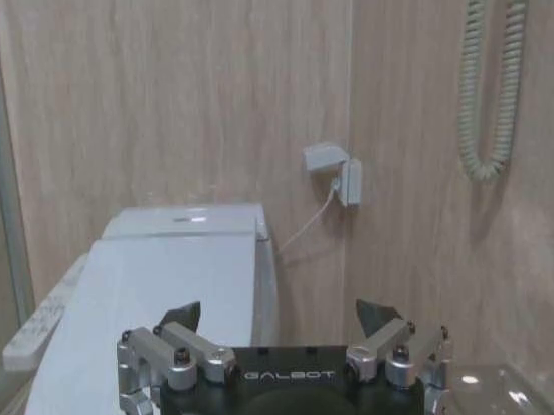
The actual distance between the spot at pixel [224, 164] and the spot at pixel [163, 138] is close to 20.6 centimetres.
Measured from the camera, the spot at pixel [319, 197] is 107.3 centimetres away.
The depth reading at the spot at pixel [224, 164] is 105.3 centimetres.
